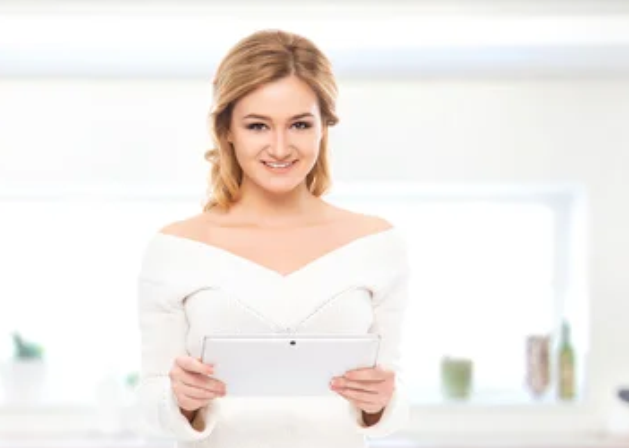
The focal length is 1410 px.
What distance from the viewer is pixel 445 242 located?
605 cm

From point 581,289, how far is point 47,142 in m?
2.23

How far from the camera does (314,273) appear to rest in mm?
2658

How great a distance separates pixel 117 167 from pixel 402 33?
4.28 ft

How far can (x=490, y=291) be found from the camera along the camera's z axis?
604 cm

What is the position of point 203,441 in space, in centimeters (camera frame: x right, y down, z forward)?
(-21, 40, 261)

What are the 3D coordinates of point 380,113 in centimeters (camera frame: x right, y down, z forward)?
(26, -44, 566)

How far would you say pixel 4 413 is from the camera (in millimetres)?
5581

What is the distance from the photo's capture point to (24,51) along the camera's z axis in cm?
504

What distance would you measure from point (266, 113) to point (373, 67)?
2843 mm

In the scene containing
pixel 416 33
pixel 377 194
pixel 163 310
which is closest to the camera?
pixel 163 310

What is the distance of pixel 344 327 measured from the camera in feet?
8.60

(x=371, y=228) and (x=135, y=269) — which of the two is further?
(x=135, y=269)

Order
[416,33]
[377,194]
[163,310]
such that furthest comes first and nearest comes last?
[377,194], [416,33], [163,310]

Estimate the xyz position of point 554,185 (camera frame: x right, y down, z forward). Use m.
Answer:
(0.96, -0.15, 5.75)

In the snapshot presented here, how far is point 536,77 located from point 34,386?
2.35 m

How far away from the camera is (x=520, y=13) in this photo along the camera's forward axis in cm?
522

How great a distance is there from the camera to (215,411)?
259cm

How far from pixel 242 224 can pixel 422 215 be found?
11.1 ft

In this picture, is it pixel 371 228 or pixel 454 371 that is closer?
pixel 371 228

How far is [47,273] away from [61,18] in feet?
4.38

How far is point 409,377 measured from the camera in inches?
235
